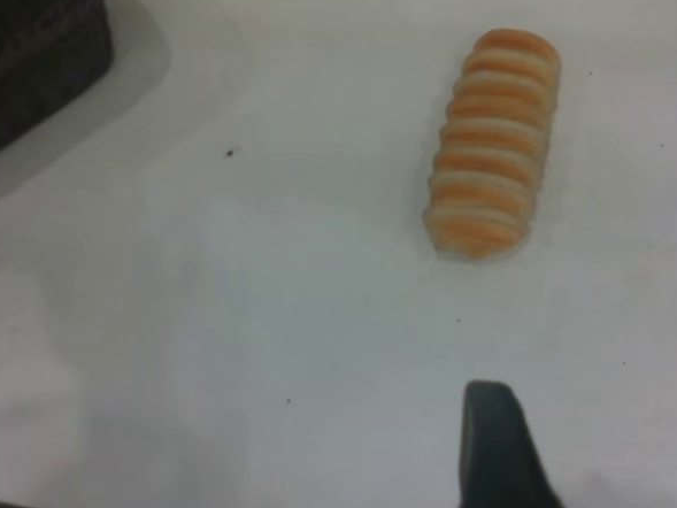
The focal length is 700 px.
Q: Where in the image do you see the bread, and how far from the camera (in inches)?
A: [491, 143], 16.0 inches
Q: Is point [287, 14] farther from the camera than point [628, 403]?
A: yes
